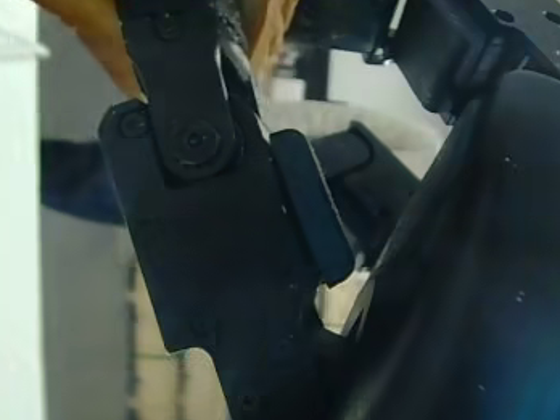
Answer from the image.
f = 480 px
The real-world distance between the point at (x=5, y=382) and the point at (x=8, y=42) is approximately 306 mm.
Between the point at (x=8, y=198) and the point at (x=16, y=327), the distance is 124 mm.
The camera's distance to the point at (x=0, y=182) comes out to 460 mm.
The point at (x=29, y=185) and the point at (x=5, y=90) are 95 mm apart.
